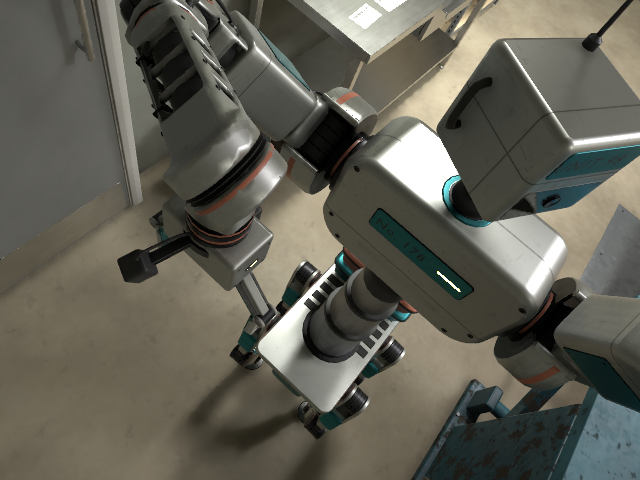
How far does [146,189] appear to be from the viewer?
2160mm

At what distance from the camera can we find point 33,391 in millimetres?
1683

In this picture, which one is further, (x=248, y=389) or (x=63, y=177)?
(x=248, y=389)

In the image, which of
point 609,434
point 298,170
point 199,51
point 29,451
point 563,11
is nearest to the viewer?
point 199,51

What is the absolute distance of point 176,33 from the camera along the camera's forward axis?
0.47m

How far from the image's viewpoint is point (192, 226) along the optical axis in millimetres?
415

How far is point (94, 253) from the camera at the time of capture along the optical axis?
196.4cm

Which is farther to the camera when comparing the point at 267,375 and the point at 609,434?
the point at 267,375

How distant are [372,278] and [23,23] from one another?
3.361 feet

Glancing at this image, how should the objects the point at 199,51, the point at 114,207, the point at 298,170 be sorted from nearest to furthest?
1. the point at 199,51
2. the point at 298,170
3. the point at 114,207

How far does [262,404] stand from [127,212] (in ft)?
3.41

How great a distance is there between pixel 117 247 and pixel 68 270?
0.687ft

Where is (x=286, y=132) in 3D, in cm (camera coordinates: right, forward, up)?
(-5.6, 77.1, 18.0)

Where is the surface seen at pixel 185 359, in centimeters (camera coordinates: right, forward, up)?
(-54.6, 186.9, -48.5)

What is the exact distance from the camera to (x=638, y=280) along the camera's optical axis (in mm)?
2722

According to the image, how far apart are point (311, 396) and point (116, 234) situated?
3.901 ft

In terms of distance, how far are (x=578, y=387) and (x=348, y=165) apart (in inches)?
83.93

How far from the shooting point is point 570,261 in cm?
265.1

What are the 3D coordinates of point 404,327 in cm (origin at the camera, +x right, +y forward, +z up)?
(40.2, 218.8, -41.6)

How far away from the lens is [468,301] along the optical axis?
0.80 metres

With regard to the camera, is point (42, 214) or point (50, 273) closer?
point (42, 214)

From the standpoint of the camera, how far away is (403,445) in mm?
1941

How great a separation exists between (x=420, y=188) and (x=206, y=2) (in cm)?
41.0
